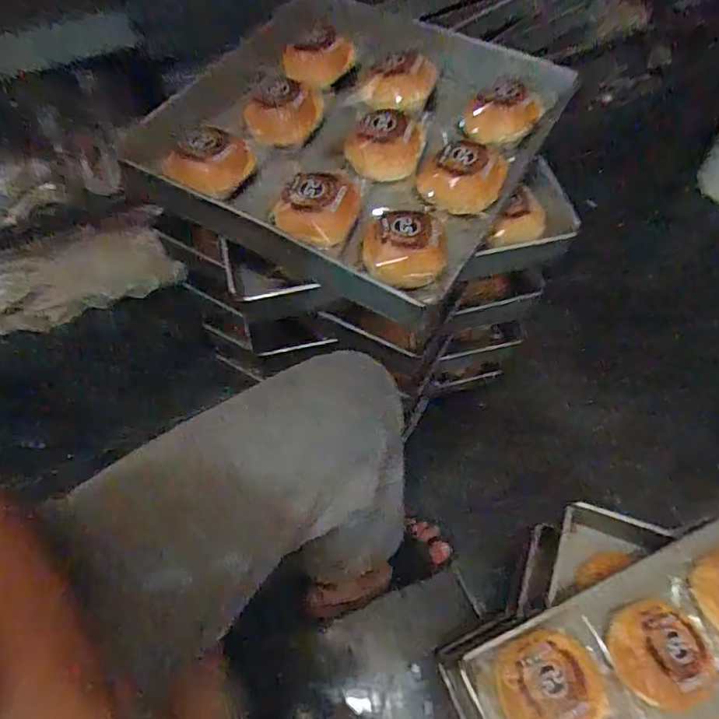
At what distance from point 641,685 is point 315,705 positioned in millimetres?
482

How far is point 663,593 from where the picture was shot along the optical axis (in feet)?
1.859

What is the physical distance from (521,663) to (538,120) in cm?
60.2

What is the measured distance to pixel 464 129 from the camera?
2.080 feet

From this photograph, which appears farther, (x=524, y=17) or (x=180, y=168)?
(x=524, y=17)

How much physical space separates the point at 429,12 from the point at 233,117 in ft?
1.675

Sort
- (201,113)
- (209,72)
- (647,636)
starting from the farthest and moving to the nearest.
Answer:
(201,113), (209,72), (647,636)

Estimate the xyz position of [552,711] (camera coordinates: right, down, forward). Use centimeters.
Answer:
(18.3, 33.3, 50.1)

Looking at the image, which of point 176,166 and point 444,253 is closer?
point 444,253

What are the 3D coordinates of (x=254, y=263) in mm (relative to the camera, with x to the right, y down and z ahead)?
(-123, -113, 623)

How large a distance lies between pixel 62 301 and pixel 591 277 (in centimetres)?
113.0

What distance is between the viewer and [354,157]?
24.04 inches

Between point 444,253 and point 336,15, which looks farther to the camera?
point 336,15

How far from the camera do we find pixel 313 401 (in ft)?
1.618

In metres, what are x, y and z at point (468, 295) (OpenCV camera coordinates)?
(0.144, -0.085, 0.698)

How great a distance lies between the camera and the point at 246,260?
0.623 metres

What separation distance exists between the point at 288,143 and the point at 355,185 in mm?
147

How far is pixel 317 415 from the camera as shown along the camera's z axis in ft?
1.605

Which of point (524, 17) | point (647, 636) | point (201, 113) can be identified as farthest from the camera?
point (524, 17)

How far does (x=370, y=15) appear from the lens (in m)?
0.729

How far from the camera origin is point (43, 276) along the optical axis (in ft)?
3.549

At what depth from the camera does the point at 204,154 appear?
0.619 meters

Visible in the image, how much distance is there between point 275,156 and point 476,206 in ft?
0.883
